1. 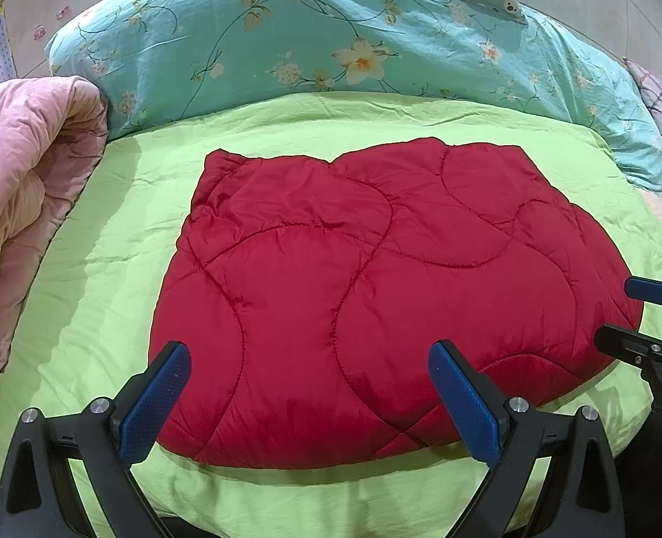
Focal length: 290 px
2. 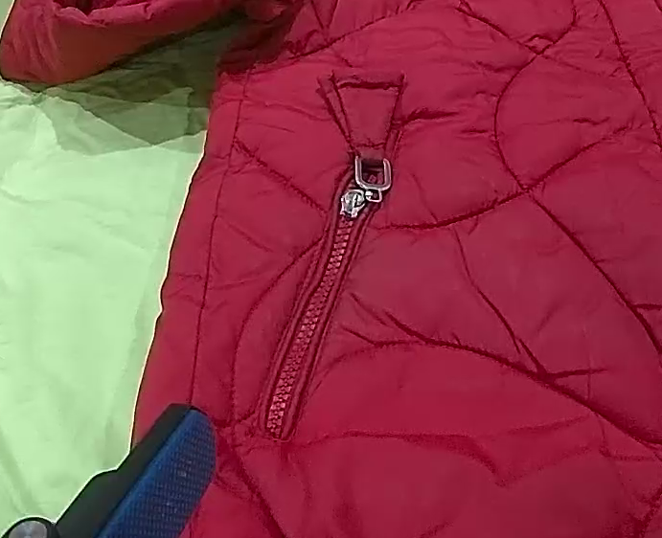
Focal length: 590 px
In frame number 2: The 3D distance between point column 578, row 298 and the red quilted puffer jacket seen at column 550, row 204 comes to 47 millimeters.
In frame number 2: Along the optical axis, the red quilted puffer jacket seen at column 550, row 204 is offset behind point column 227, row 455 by 40 millimeters.
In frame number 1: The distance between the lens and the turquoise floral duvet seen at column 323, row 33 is 411 millimeters.
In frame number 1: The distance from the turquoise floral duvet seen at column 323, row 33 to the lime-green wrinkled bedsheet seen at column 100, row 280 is 547 millimeters.
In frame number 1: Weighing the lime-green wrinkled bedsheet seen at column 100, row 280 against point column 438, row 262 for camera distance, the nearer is point column 438, row 262.
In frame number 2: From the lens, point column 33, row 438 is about 251 millimeters away.
